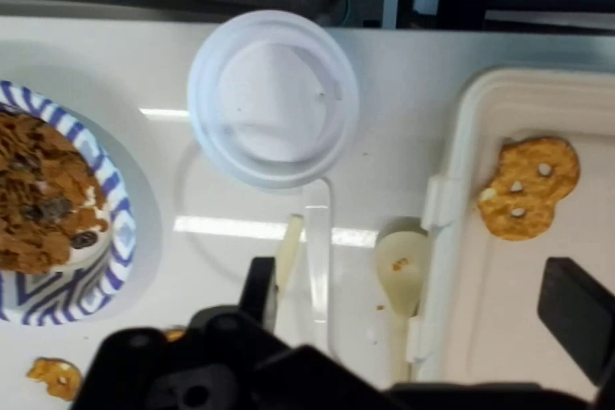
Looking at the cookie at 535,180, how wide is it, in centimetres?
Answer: Approximately 3.8 cm.
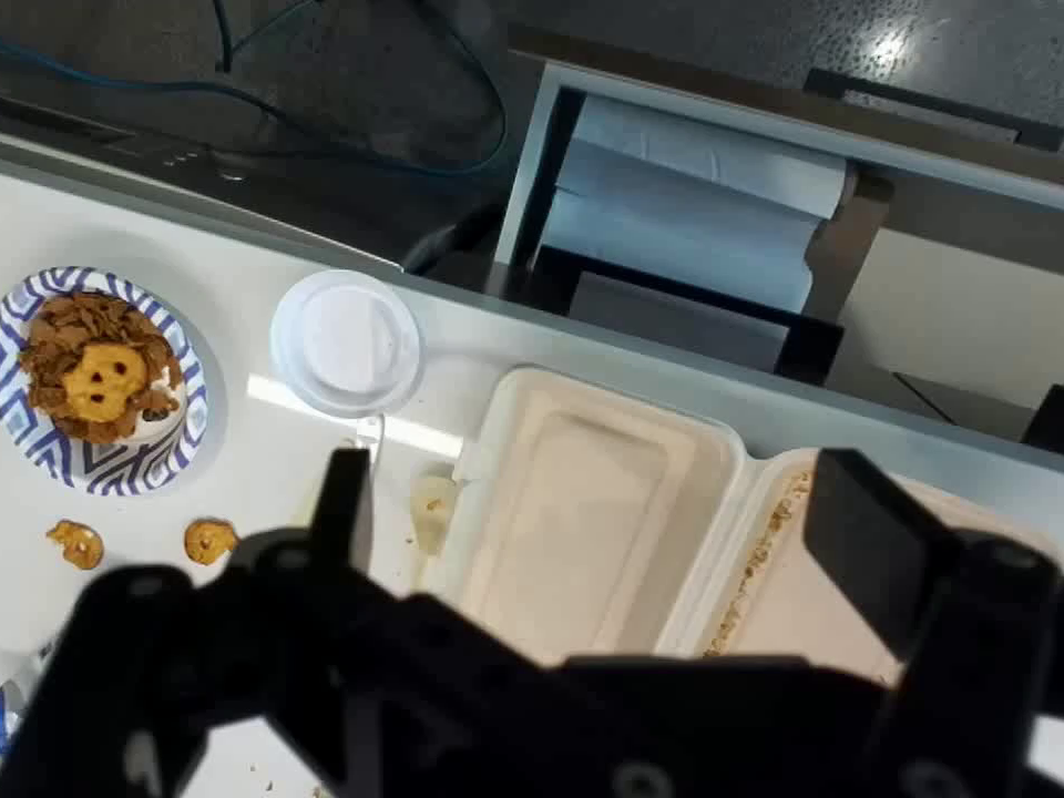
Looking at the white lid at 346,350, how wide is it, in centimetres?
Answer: Approximately 9.2 cm.
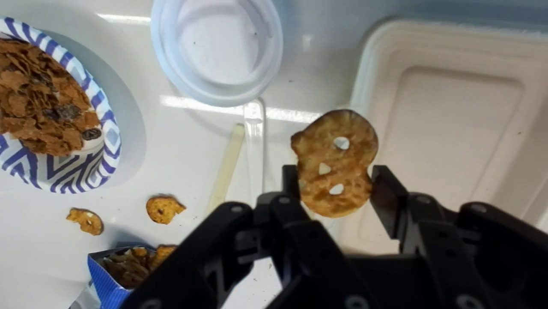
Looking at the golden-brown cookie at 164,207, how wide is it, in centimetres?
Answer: Approximately 2.8 cm.
